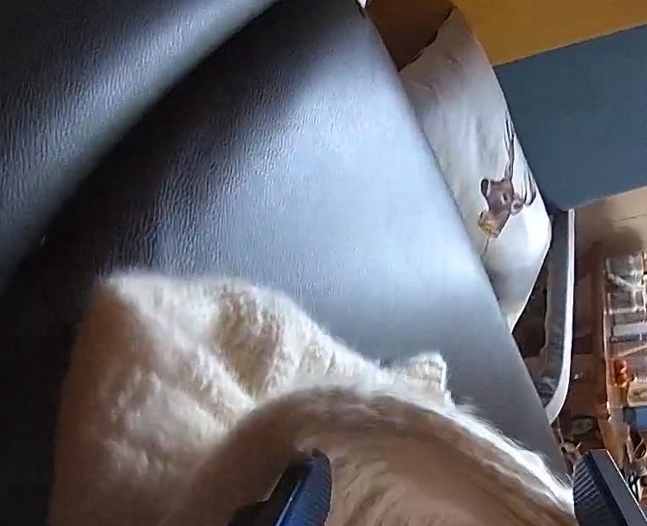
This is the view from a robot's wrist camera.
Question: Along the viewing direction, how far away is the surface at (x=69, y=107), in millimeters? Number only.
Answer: 155

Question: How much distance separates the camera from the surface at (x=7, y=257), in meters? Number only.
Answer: 0.135

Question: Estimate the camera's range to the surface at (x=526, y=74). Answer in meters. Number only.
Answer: 0.804

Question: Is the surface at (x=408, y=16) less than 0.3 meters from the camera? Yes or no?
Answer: No

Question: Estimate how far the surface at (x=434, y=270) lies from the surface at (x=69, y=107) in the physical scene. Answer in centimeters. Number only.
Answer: 28.3

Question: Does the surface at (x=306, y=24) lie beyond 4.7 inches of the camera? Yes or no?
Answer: Yes

